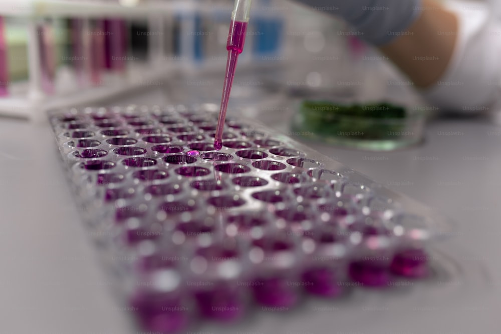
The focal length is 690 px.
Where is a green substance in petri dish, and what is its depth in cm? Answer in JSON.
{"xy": [353, 119], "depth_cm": 45.9}
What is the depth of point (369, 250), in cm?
29.6
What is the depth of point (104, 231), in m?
0.291
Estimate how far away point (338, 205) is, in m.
0.326
